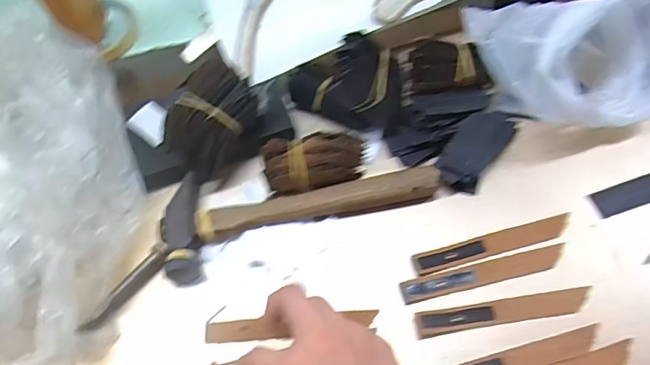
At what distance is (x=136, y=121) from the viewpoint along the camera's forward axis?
0.41 meters

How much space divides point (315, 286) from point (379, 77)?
17.2 cm

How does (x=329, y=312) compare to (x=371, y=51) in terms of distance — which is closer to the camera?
(x=329, y=312)

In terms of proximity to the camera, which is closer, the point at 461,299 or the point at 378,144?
the point at 461,299

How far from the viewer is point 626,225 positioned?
1.213 ft

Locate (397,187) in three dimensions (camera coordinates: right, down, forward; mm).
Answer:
(56, 4, 379)

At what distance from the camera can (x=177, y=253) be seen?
1.170ft

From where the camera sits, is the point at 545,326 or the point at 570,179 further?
the point at 570,179

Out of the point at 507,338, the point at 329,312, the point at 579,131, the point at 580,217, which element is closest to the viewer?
the point at 329,312

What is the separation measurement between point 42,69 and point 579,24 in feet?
1.31

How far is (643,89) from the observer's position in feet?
1.37

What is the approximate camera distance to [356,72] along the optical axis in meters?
0.40

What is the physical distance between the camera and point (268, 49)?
44.3 centimetres

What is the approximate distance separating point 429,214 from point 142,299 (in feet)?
0.76

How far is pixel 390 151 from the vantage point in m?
0.42

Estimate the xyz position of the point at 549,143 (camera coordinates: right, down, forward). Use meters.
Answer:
(0.188, -0.032, 0.413)

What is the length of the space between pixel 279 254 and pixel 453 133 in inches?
6.60

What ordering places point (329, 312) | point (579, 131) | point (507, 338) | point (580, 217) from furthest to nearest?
point (579, 131)
point (580, 217)
point (507, 338)
point (329, 312)

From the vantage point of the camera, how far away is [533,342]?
1.092 ft

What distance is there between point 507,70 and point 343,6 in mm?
158

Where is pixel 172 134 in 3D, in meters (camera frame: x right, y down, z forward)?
(-0.123, -0.038, 0.394)

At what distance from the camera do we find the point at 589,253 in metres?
0.36
